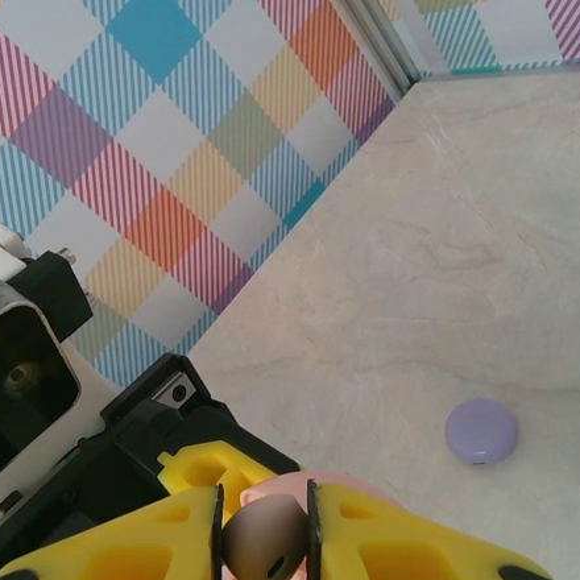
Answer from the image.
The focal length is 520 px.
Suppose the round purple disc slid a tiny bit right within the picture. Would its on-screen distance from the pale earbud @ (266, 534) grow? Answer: yes
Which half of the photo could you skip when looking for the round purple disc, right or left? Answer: left
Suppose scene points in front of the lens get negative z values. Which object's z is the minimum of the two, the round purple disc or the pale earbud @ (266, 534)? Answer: the round purple disc
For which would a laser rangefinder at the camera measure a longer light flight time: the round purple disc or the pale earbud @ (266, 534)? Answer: the round purple disc
